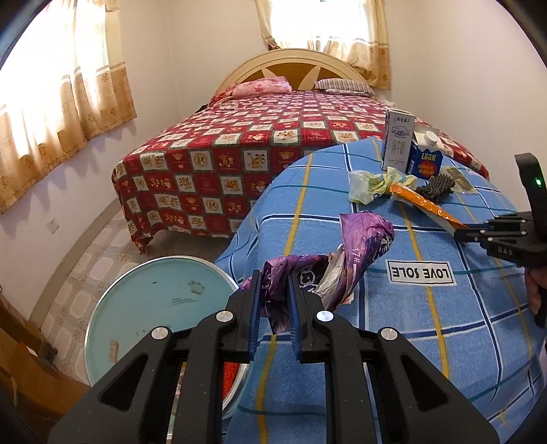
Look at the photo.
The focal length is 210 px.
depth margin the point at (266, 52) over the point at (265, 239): 158.7 cm
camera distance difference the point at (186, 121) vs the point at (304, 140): 52.6 cm
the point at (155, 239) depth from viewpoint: 117.2 cm
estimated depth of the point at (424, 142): 31.4 cm
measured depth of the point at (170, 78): 196.2 cm
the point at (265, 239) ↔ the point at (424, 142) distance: 36.1 cm
